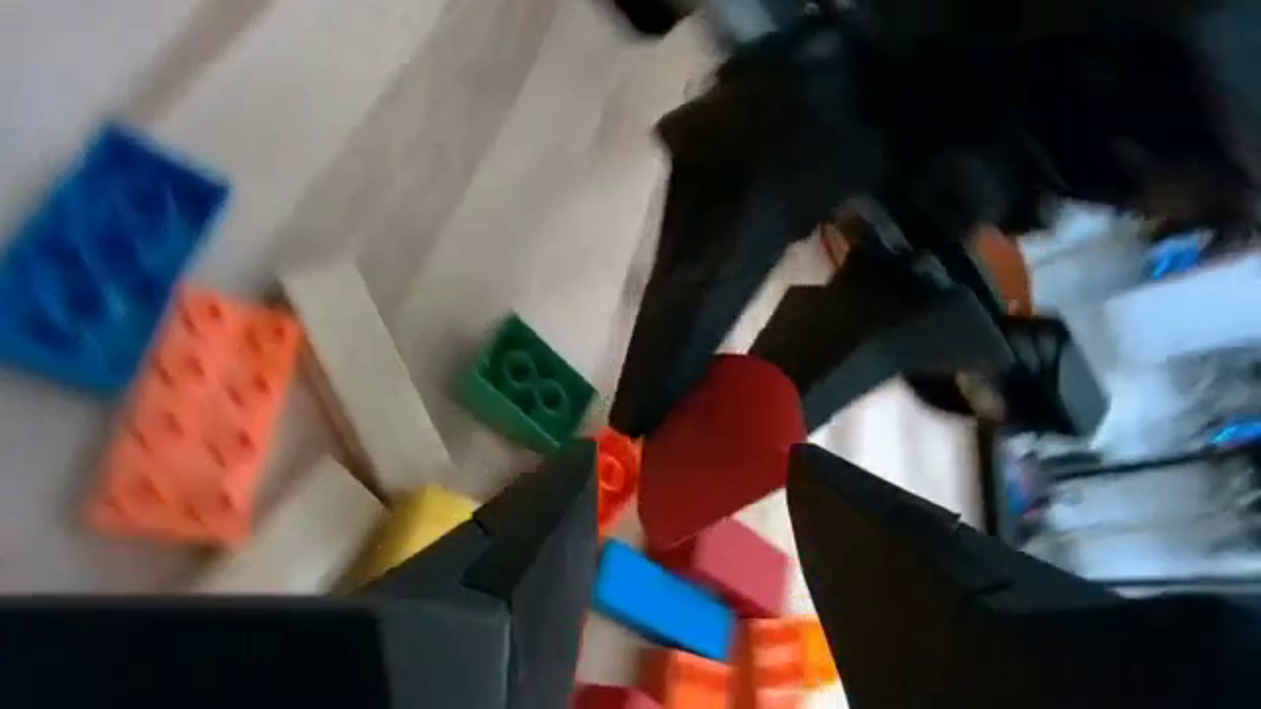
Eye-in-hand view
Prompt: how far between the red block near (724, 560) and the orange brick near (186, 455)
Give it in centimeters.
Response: Approximately 19.4 cm.

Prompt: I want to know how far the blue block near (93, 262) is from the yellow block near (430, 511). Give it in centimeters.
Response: They're about 10.4 cm apart.

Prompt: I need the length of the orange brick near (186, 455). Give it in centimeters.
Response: I'd say 6.2 cm.

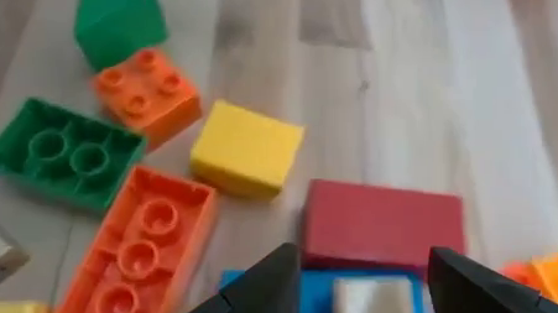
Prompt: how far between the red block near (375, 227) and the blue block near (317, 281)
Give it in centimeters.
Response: Approximately 2.9 cm.

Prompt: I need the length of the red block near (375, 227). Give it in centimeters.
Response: I'd say 5.9 cm.

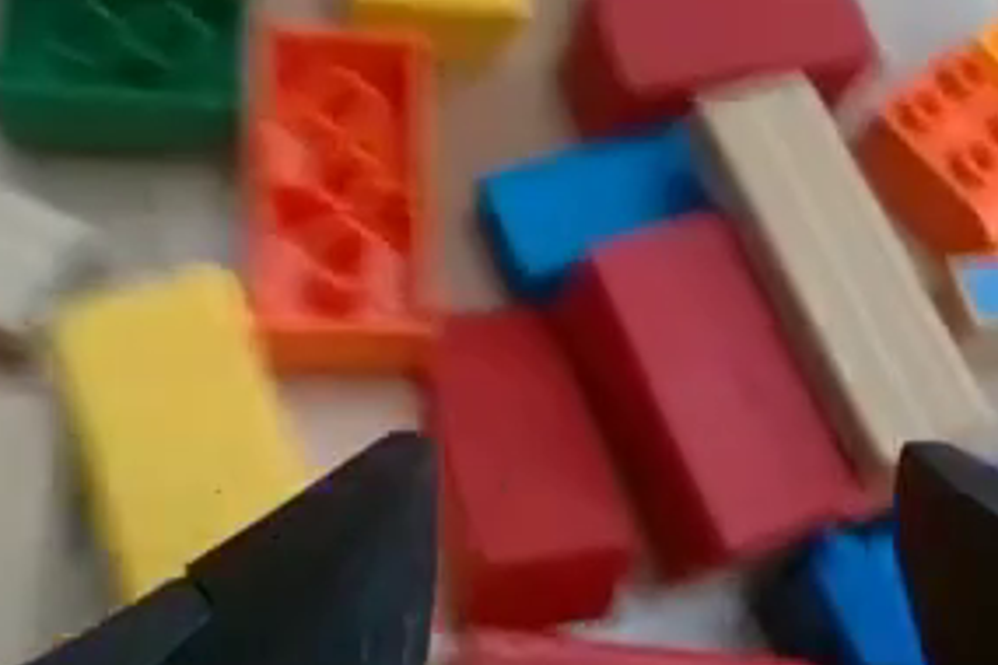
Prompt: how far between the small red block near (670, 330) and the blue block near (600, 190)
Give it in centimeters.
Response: Approximately 4.0 cm.

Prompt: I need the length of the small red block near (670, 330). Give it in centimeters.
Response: I'd say 6.1 cm.

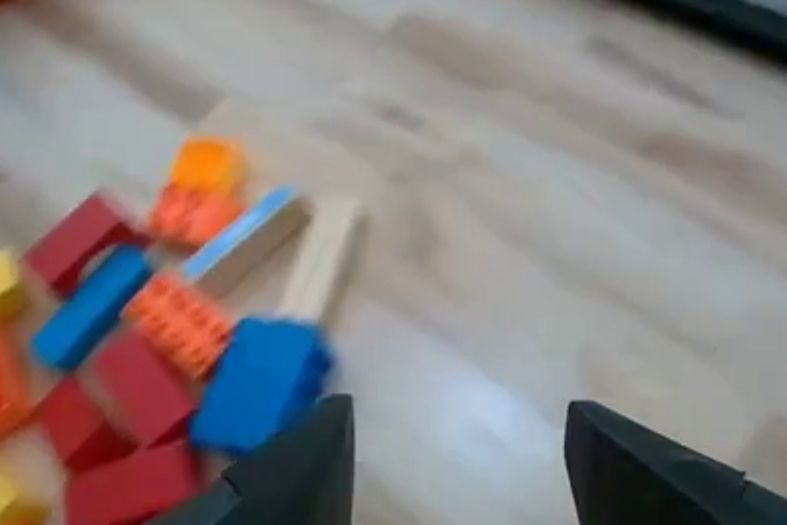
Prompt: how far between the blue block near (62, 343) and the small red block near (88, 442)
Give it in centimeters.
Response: Approximately 6.6 cm.

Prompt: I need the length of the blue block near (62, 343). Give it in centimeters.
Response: I'd say 7.7 cm.

